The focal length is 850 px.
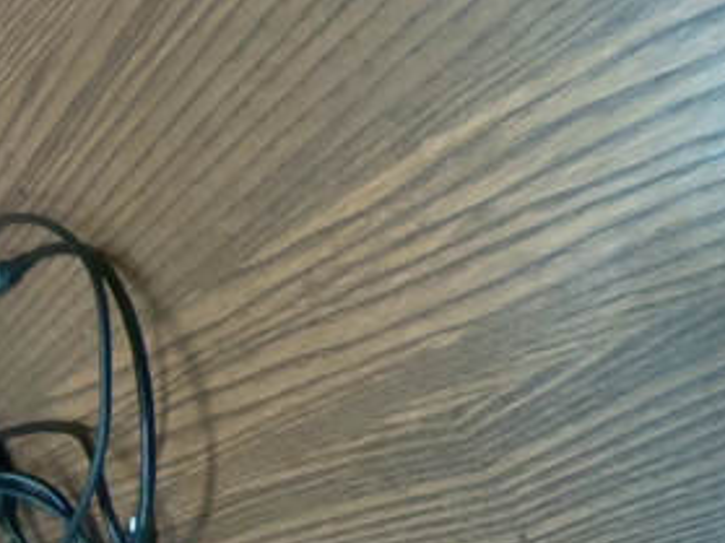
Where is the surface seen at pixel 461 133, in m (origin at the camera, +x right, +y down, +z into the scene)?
(0.028, -0.039, 0.236)

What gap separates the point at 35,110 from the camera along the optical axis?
354 mm

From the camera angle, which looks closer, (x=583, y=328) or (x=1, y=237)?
(x=583, y=328)

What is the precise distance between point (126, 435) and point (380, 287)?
14.5cm

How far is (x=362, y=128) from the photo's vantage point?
256mm

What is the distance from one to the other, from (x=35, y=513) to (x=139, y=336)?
0.124 meters

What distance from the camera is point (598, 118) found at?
21.2cm

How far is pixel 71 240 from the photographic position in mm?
343

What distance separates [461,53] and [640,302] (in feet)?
0.276

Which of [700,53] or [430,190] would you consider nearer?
[700,53]

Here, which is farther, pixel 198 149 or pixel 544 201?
pixel 198 149

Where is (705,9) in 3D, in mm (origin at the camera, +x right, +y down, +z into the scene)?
(80, -61, 193)

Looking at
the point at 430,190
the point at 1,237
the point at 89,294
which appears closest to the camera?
the point at 430,190

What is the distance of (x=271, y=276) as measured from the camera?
285mm

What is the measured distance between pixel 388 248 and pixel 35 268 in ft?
0.610

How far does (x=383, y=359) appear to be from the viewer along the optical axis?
0.857 ft

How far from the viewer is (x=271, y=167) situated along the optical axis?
28.0 centimetres

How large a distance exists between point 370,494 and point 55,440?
17.0 cm

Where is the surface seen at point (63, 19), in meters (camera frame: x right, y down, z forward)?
(-0.117, -0.100, 0.337)

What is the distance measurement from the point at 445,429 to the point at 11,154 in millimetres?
233

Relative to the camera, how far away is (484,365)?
0.240m

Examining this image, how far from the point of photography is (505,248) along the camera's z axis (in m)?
0.232

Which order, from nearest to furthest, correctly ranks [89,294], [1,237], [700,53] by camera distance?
[700,53]
[89,294]
[1,237]
